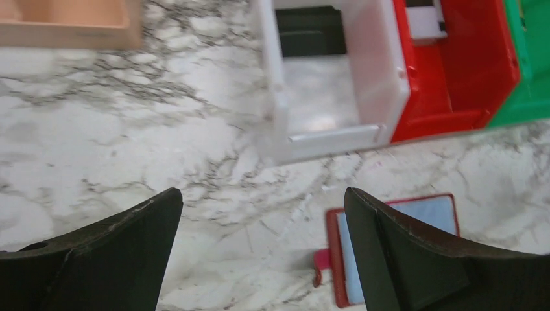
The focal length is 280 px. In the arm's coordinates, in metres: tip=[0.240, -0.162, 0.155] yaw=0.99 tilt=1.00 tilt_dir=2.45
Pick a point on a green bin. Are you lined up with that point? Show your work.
Green bin: at (526, 107)
Spot straight below the gripper: (245, 193)
Offset right in the picture ~ 0.317 m
Offset up in the picture ~ 0.096 m
Picture right, in the arm's axes = (cos(yaw), sin(yaw)) = (cos(0.99), sin(0.99)) = (0.549, 0.836)
Picture up, in the arm's axes = (-sin(yaw), cos(yaw)) = (-0.836, 0.549)
Move = offset right * picture right + offset up * picture up = 0.317 * (0.549, 0.836) + 0.096 * (-0.836, 0.549) = (0.094, 0.318) m
New position = tip + move = (0.240, -0.162) + (0.094, 0.318) = (0.334, 0.156) m
Length of the move = sqrt(0.094**2 + 0.318**2) = 0.332 m
Lined up (within 0.02 m)? 0.332 >= 0.02, so no
